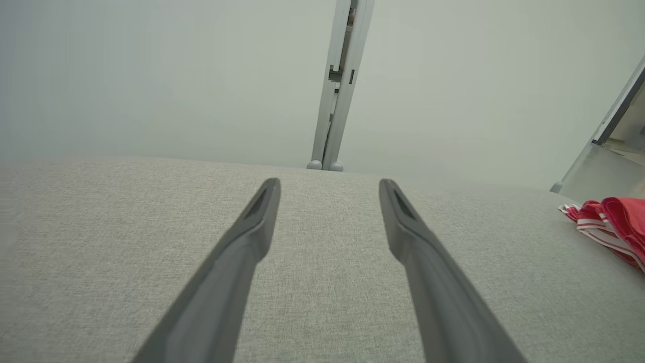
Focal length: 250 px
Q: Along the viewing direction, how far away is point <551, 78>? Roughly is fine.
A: 71 centimetres
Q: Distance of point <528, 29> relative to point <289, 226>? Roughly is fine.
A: 81 centimetres
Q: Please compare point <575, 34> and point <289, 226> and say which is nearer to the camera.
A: point <289, 226>
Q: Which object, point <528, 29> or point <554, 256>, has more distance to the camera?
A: point <528, 29>
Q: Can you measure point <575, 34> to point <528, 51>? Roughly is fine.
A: 16 centimetres
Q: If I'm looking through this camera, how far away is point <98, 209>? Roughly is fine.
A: 24 centimetres
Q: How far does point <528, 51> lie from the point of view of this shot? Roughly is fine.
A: 65 centimetres
